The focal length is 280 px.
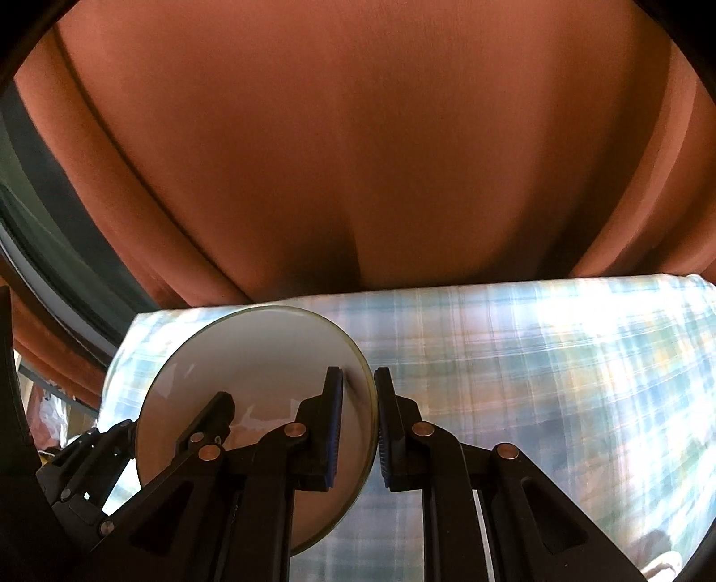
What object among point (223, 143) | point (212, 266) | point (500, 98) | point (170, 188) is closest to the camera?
point (500, 98)

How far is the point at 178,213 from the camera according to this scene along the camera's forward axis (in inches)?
8.05

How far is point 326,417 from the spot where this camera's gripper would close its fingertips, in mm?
46

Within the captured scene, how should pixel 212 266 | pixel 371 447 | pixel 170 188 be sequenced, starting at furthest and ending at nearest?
1. pixel 212 266
2. pixel 170 188
3. pixel 371 447

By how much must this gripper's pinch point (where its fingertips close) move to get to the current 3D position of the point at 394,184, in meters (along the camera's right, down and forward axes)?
(0.028, -0.130, 0.065)

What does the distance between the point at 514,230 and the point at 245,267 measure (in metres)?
0.277

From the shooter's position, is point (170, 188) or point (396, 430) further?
point (170, 188)

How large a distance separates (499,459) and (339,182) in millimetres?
198

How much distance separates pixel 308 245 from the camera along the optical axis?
257mm

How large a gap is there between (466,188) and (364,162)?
0.083 metres

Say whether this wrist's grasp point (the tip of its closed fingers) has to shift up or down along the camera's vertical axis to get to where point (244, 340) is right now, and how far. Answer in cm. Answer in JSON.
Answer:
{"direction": "up", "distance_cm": 2.0}

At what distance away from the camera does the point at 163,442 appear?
10.1 centimetres

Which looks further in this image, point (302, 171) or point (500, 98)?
point (302, 171)

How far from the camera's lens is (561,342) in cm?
23.4

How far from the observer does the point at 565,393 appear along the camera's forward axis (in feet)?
0.670

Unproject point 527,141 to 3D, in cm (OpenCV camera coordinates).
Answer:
(12.4, -12.0, 14.4)

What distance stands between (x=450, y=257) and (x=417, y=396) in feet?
0.458

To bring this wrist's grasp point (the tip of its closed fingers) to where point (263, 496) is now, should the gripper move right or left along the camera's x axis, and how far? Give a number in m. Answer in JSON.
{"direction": "left", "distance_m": 0.023}

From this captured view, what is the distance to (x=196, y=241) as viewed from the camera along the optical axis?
23.9 centimetres

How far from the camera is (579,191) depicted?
0.559 ft

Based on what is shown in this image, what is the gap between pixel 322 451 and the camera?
0.233 feet

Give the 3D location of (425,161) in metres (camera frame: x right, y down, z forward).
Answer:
(0.050, -0.105, 0.174)

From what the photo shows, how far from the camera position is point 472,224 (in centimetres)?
22.5

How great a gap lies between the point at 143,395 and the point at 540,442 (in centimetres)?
45.5

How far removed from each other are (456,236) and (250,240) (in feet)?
0.635

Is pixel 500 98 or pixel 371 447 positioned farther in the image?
pixel 500 98

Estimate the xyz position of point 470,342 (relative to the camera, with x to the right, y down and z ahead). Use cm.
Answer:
(11.3, 3.5, 25.7)
